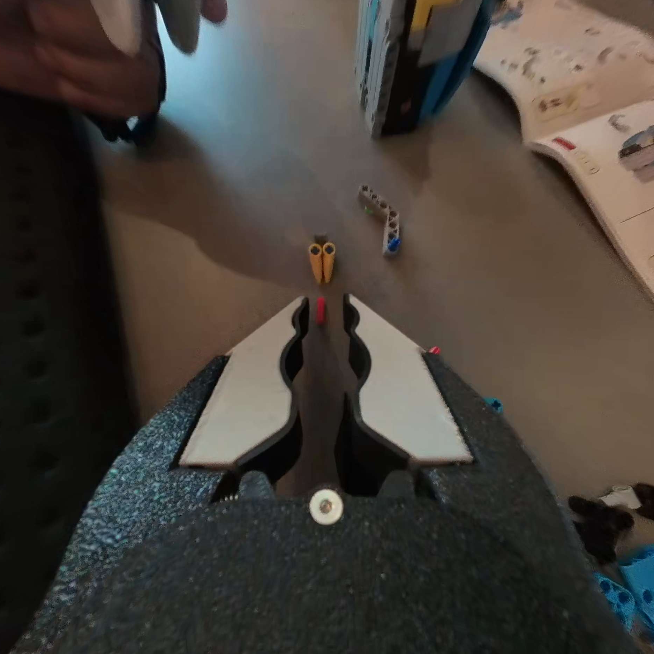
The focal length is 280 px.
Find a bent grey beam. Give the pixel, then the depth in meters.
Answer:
(393, 219), 0.175 meters

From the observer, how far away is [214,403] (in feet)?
0.25

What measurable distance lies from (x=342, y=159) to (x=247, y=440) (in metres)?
0.20

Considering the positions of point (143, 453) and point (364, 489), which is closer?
point (143, 453)

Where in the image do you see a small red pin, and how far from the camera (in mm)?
[321,310], 163 mm

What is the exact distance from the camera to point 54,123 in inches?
7.32

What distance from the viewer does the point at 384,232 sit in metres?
0.18

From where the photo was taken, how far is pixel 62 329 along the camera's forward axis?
0.14 metres

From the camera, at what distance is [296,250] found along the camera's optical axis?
178 millimetres

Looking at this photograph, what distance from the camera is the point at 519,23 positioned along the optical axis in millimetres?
235

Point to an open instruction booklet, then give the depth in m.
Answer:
[593, 156], 0.184 m

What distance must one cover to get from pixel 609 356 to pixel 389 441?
17.3cm

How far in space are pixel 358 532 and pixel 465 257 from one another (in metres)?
0.17

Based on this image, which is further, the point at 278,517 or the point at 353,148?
the point at 353,148

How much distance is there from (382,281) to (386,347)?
84 mm

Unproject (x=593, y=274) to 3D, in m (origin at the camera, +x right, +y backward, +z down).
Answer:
(0.166, -0.173, -0.033)

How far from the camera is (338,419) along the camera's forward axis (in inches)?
5.85

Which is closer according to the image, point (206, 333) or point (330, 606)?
point (330, 606)

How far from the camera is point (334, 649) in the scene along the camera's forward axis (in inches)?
1.46

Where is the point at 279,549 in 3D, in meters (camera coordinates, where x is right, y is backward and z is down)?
(-0.008, -0.046, 0.036)
